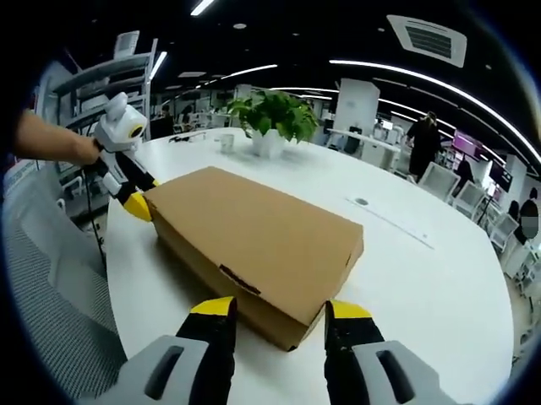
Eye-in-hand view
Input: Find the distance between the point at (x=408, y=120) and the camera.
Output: 4442 millimetres
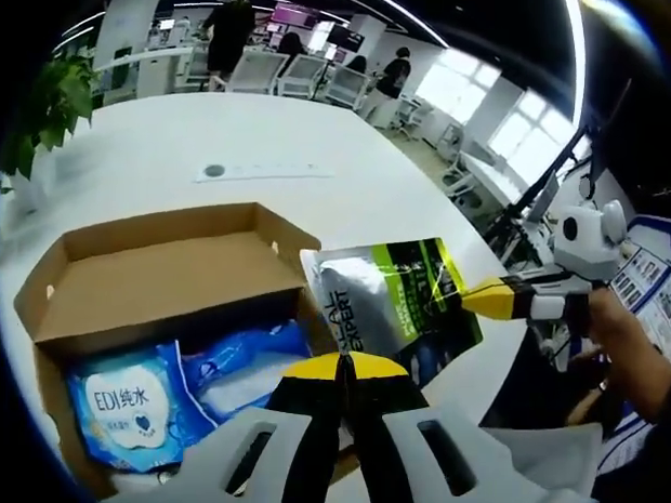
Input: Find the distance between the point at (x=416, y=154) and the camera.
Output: 3592 millimetres
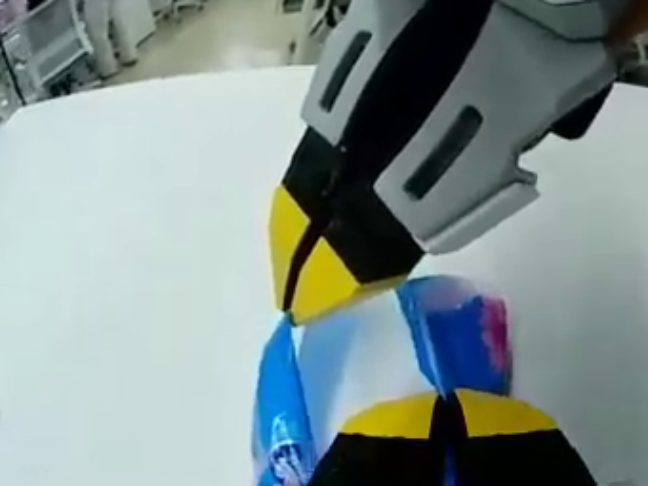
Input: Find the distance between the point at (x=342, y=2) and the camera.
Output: 1855 millimetres
